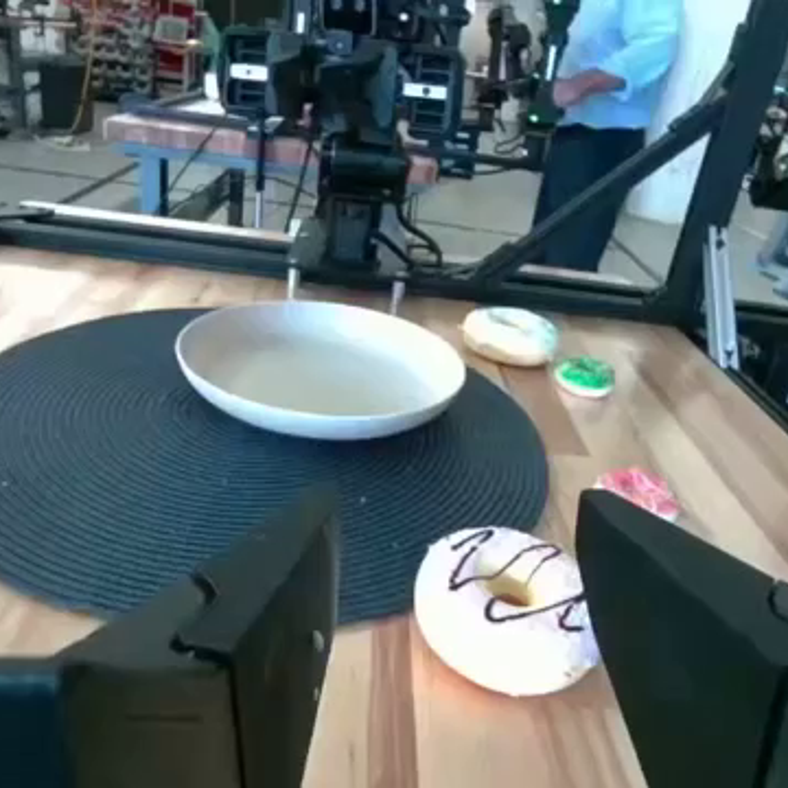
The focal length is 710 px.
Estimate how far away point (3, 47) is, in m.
4.862
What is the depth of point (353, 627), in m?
0.330
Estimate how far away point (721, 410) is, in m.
0.632
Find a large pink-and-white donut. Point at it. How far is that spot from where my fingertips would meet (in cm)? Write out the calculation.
Where the fingertips would meet: at (475, 525), depth ≈ 11.0 cm
Large pink-and-white donut: at (513, 607), depth ≈ 31.5 cm
Ahead = object depth − fingertip depth = 31.5 − 11.0 = 20.5 cm
Right of the fingertips ≈ 3.6 cm
Down from the fingertips ≈ 7.2 cm
Straight-line distance = √(ahead² + right² + down²) = √(20.5² + 3.6² + 7.2²) = 22.0 cm
